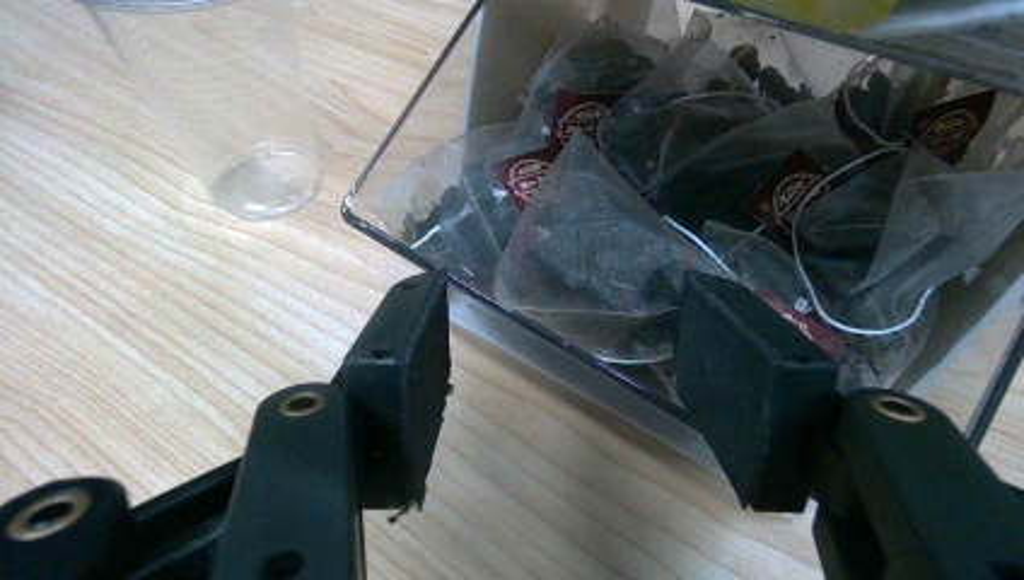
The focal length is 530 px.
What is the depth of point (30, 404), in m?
0.169
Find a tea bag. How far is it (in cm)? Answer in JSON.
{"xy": [595, 259], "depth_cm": 11.6}
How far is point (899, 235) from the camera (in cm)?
10.4
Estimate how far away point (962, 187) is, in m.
0.103
